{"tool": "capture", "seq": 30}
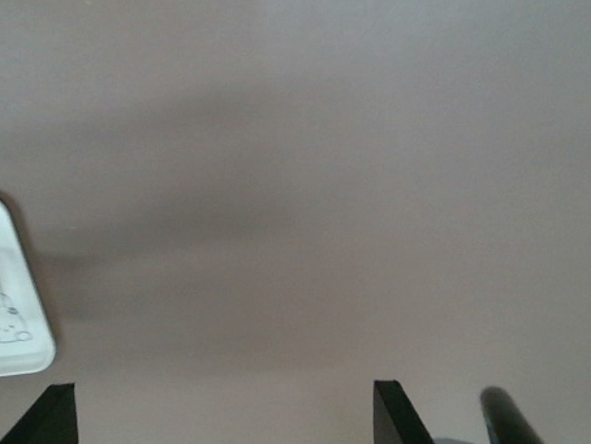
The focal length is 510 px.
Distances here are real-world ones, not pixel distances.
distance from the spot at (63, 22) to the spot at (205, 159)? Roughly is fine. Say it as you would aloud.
seven inches
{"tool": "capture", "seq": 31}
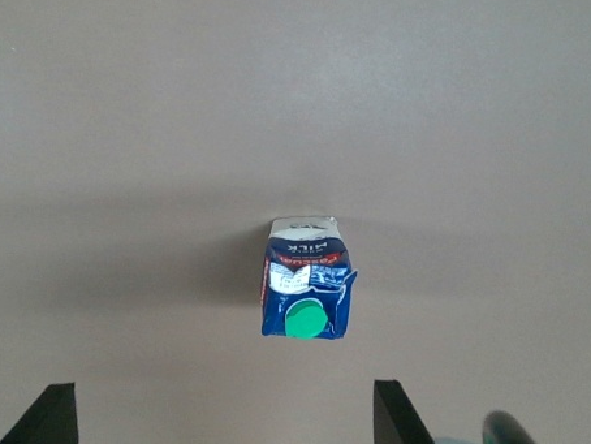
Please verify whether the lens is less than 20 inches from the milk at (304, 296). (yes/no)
yes
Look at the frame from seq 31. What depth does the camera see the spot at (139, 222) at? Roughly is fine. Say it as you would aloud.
twenty-three inches
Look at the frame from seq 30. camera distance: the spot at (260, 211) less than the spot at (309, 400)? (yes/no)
yes
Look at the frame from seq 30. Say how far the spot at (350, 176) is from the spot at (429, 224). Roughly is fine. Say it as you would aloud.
four inches
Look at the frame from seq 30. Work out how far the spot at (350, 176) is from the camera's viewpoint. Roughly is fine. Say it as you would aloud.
nineteen inches
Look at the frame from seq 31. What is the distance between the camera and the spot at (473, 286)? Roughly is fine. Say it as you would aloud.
twenty-four inches
